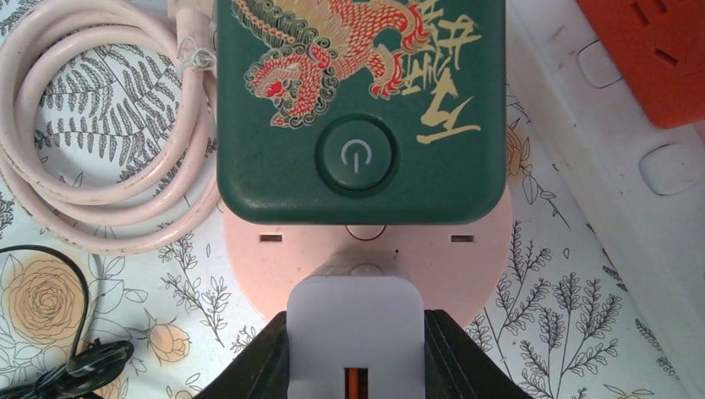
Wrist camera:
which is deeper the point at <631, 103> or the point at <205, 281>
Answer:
point at <205, 281>
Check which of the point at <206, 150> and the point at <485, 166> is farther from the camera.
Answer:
point at <206, 150>
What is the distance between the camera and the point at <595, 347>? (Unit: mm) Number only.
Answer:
149
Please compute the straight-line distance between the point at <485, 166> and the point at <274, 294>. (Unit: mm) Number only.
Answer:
90
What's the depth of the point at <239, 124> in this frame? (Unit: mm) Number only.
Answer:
69
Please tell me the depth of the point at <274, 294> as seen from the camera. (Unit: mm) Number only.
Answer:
129
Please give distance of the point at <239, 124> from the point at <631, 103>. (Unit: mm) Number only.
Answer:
128
